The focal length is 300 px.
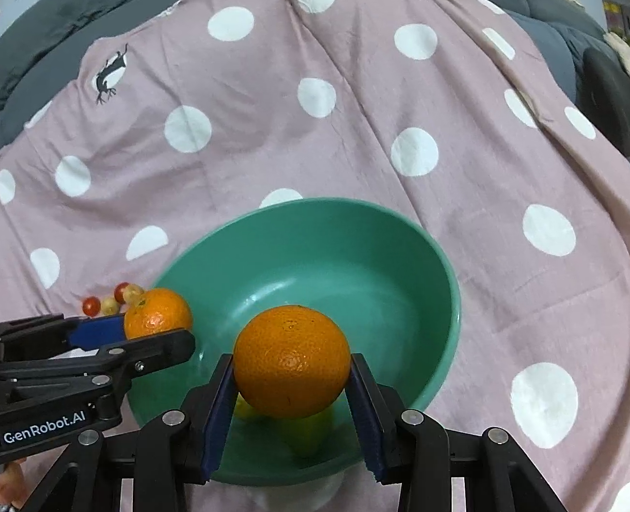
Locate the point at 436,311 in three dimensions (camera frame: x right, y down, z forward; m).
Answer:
(0.073, 0.031, 0.166)

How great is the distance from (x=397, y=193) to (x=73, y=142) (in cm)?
47.8

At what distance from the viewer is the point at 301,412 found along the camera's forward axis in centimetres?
9.8

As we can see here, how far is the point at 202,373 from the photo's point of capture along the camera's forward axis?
0.208 m

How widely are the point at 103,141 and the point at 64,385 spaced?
0.405 metres

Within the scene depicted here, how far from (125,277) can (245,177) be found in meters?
0.222

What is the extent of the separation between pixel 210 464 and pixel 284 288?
0.203 m

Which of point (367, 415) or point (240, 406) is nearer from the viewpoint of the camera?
point (367, 415)

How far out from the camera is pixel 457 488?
0.388 ft

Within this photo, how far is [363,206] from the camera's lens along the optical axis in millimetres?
218

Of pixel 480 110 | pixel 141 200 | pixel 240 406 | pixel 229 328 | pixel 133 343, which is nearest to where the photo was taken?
pixel 133 343

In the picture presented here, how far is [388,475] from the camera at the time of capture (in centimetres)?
6.1

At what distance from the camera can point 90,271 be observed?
0.353 metres

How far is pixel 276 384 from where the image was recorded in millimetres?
96

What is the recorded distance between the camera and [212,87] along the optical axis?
352mm

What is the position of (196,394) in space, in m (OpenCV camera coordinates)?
(-0.038, 0.045, 0.084)

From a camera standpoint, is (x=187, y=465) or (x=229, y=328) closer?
(x=187, y=465)

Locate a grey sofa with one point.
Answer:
(76, 24)
